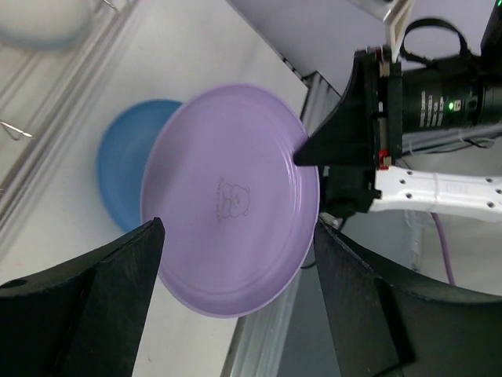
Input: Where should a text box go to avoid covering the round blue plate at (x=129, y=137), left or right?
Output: Right
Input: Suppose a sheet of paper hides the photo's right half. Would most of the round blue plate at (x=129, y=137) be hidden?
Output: No
